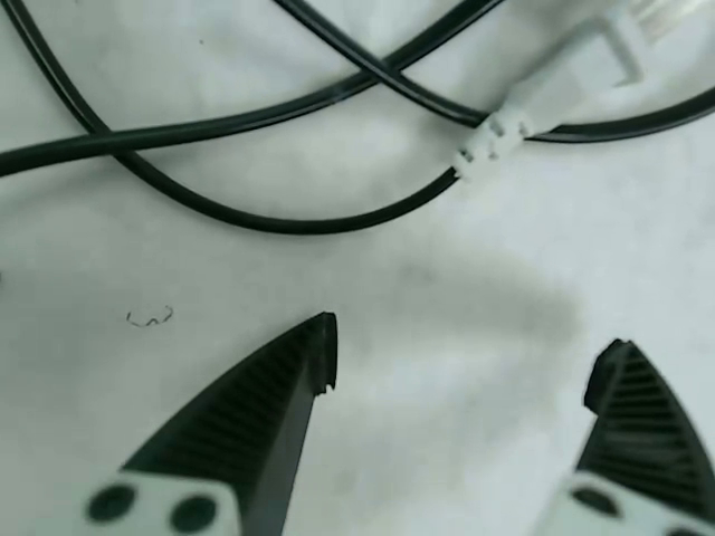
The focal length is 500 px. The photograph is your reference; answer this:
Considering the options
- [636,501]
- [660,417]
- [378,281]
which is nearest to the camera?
[636,501]

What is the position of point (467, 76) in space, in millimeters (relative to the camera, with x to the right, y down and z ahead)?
(21, -41, 108)

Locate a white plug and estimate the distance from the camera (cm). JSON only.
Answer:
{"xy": [570, 74], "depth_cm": 9.0}

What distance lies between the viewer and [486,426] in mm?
131

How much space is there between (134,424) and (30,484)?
3.6cm

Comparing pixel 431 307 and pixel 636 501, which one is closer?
pixel 636 501

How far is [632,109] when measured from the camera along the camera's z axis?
0.360 ft

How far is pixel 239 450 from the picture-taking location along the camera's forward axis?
0.085m

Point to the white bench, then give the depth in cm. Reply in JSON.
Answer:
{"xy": [369, 290], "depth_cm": 12.2}

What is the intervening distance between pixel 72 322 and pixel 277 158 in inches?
2.58

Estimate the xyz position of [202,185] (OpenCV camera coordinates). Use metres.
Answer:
(-0.038, -0.019, 0.115)

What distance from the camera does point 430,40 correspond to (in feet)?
0.335

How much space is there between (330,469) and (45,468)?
0.250ft

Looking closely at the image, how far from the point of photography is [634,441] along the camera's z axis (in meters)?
0.087

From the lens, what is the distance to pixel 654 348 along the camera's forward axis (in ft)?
0.411

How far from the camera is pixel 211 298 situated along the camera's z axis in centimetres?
12.2

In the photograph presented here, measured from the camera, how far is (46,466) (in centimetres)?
13.4
